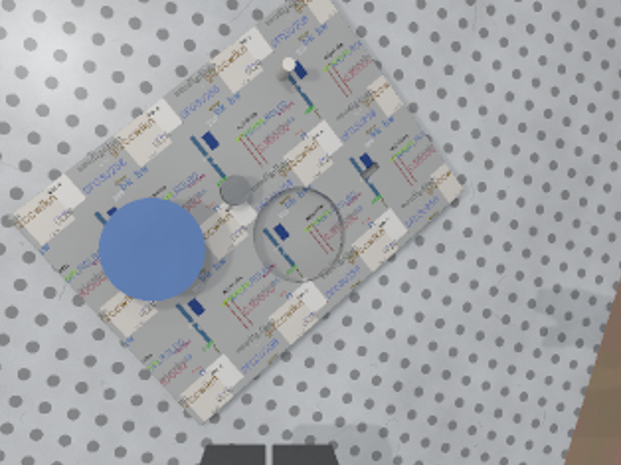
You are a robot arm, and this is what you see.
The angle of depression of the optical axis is 73 deg.
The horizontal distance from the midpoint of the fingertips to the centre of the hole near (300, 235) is 66mm.
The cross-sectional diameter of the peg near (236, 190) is 16mm.
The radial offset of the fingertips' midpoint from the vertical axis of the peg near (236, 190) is 65mm.
